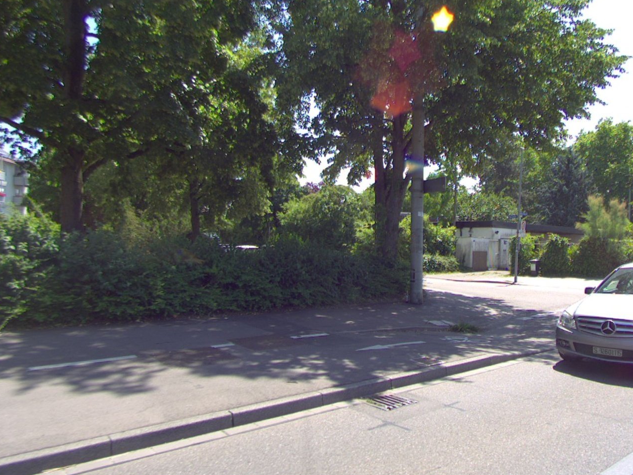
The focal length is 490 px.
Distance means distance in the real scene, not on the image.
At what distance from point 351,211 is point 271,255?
93.3ft

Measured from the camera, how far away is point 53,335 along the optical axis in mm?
7413

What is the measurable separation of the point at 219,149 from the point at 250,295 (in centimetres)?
740

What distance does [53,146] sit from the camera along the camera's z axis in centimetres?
1375

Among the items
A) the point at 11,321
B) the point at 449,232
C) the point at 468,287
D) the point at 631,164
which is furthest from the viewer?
the point at 631,164

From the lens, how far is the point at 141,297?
8.78 m

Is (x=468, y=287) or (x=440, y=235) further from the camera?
(x=440, y=235)

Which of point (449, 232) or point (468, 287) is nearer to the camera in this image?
point (468, 287)

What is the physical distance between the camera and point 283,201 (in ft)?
156

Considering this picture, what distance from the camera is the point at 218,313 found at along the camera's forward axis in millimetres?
9675

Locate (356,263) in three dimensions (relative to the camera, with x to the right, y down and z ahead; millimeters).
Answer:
(993, 624, 12061)

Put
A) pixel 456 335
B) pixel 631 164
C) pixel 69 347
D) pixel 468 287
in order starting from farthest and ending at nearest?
pixel 631 164 → pixel 468 287 → pixel 456 335 → pixel 69 347

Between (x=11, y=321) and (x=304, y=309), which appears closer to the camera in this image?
(x=11, y=321)

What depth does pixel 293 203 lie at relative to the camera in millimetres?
46123

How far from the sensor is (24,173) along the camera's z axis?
13209mm

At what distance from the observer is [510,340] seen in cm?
842

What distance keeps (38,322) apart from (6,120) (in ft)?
22.2

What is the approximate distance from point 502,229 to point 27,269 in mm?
33190

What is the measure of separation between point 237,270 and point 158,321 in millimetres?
2053

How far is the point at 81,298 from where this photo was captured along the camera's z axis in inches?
325

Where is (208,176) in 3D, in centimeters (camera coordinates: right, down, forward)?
(-358, -194, 1676)

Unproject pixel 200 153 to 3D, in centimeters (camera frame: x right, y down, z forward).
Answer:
(-369, -257, 1611)

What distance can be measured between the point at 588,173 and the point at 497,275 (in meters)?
53.2
